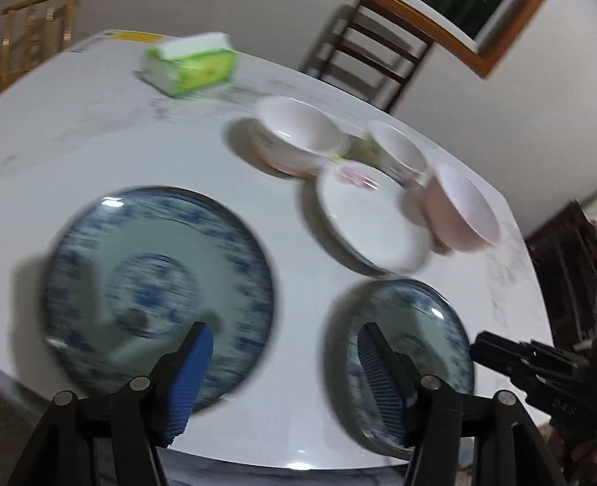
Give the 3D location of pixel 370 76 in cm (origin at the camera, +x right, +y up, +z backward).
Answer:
(32.1, 73.3, -105.8)

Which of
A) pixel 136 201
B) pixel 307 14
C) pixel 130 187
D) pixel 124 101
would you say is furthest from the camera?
pixel 307 14

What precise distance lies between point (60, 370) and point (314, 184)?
34.1 centimetres

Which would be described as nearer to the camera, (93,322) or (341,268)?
(93,322)

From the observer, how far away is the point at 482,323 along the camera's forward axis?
359 mm

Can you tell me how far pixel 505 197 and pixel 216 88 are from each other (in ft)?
6.226

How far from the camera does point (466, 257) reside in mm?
429

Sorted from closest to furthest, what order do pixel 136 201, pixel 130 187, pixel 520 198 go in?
pixel 136 201
pixel 130 187
pixel 520 198

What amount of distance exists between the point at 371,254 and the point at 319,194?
0.096 meters

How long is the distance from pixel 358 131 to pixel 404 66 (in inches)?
32.40

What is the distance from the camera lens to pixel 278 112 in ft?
1.106

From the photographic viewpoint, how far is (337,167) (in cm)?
35.3

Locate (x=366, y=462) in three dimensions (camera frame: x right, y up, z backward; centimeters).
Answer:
(6.4, -19.6, -19.2)

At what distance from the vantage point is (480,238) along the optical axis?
31.9cm

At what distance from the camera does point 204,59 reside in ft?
1.138

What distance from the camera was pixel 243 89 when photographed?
0.435 m

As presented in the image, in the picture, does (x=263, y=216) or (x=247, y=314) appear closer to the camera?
(x=247, y=314)

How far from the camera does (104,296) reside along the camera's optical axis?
0.589 feet

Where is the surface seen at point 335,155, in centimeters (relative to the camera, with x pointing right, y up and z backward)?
(4.3, 10.0, -31.0)

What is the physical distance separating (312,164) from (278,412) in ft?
0.821

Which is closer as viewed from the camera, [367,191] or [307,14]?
[367,191]

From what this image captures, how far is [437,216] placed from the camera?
0.354 metres

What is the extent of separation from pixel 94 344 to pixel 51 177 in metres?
0.197
